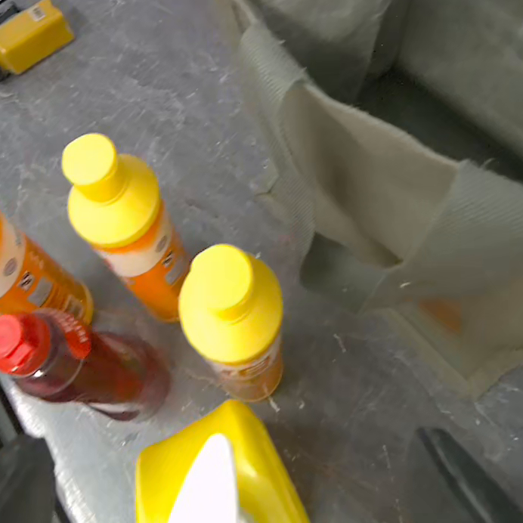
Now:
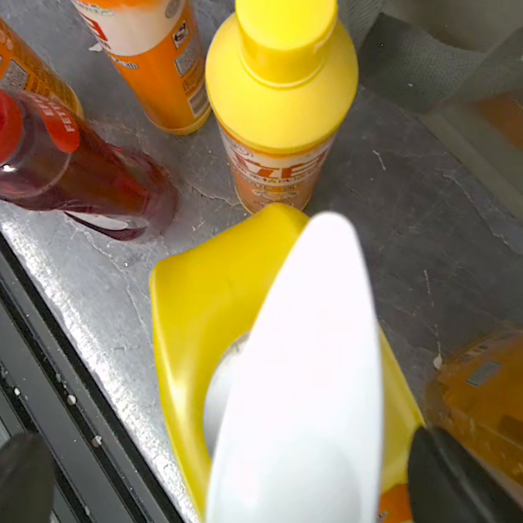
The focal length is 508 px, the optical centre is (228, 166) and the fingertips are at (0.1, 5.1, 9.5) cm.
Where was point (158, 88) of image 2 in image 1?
[152, 293]
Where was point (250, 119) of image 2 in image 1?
[208, 341]
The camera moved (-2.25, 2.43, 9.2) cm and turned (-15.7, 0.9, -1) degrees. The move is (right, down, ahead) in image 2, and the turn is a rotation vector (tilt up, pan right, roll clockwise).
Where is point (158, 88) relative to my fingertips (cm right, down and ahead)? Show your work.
Match in image 1: (152, 293)
Lens distortion: small, but non-square pixels can throw off triangulation
Depth ≈ 29.1 cm
Right of the camera ≈ -4.0 cm
Down from the camera ≈ -4.2 cm
From the fingertips = (right, down, depth) − fingertips = (-4.0, -4.2, 29.1) − (0.1, 5.1, 9.5) = (-4.1, -9.3, 19.6) cm
Between the fingers? no
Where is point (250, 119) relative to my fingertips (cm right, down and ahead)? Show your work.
Match in image 1: (208, 341)
Lens distortion: small, but non-square pixels can throw off triangulation
Depth ≈ 16.8 cm
Right of the camera = (x − centre x) × depth / focal length = (250 − 228) × 16.8 / 508 = 0.7 cm
Down from the camera = (y − centre y) × depth / focal length = (119 − 166) × 16.8 / 508 = -1.6 cm
From the fingertips = (right, down, depth) − fingertips = (0.7, -1.6, 16.8) − (0.1, 5.1, 9.5) = (0.6, -6.7, 7.3) cm
Between the fingers? no
